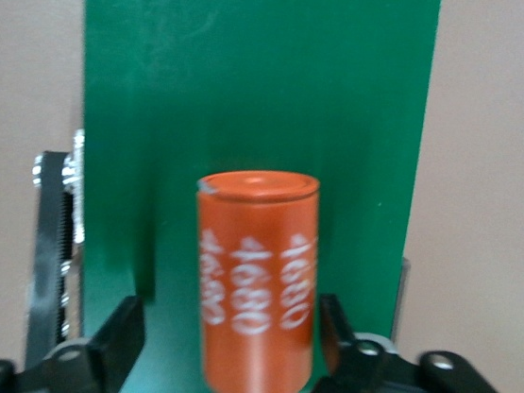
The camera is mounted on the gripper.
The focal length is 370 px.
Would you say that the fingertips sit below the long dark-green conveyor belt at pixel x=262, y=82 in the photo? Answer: Yes
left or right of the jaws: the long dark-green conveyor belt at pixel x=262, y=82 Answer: Right!
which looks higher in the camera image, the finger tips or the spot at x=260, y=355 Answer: The finger tips
